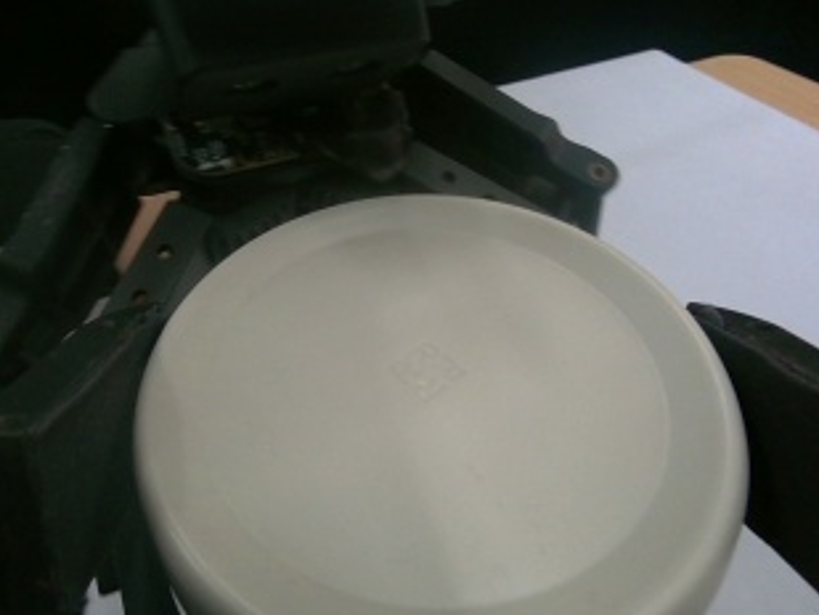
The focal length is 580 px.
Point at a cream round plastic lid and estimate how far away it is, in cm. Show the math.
Pixel: (441, 436)
Endpoints: (139, 405), (735, 405)
Size in the image = 735 - 139 = 596 px
Real size: about 7.4 cm
Depth = focal length * real size / size in the image = 580 * 7.4 / 596 = 7.2 cm
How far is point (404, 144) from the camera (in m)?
0.120
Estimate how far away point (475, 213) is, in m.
0.094
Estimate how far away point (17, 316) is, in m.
0.099
